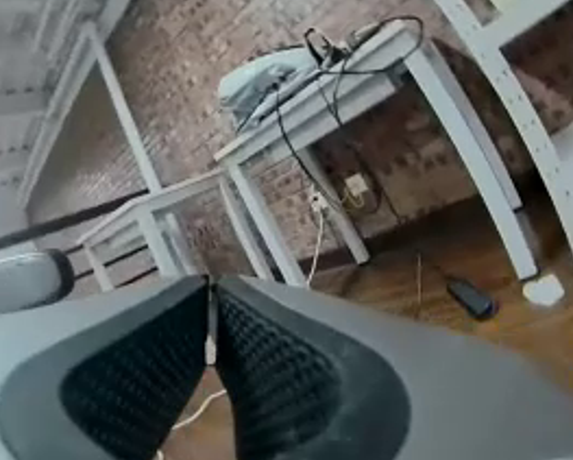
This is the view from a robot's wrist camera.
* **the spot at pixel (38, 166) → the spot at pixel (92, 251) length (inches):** 128
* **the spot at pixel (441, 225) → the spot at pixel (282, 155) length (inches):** 30
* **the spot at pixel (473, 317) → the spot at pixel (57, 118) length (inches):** 156
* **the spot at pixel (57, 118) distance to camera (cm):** 297
